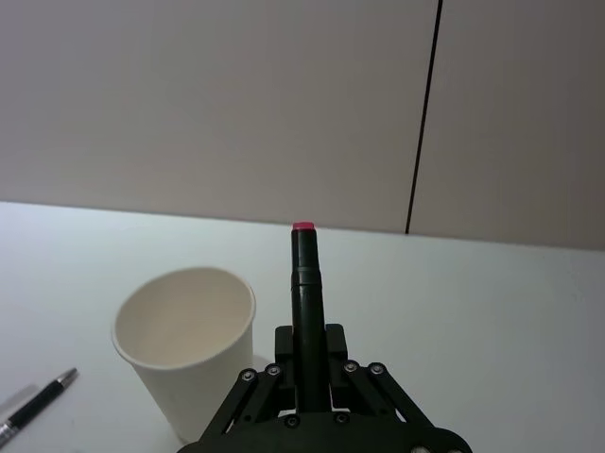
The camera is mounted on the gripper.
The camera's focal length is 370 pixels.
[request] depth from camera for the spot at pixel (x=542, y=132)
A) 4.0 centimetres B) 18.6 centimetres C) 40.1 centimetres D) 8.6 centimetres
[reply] C
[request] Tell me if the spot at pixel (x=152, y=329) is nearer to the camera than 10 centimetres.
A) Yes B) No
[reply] B
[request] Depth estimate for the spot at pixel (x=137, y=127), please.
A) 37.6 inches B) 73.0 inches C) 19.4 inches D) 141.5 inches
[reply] C
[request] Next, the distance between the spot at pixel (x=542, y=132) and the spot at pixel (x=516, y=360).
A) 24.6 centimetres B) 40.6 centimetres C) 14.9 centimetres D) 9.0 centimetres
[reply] A
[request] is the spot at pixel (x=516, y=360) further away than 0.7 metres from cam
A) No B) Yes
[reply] A
